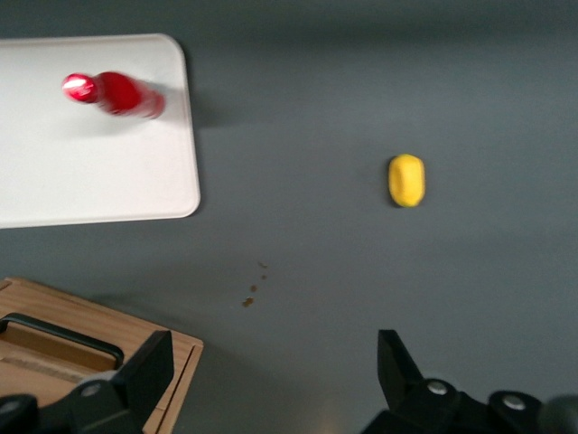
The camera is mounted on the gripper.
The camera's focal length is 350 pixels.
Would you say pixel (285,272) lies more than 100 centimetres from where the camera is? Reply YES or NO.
NO

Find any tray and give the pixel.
(91,172)

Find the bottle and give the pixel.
(113,92)

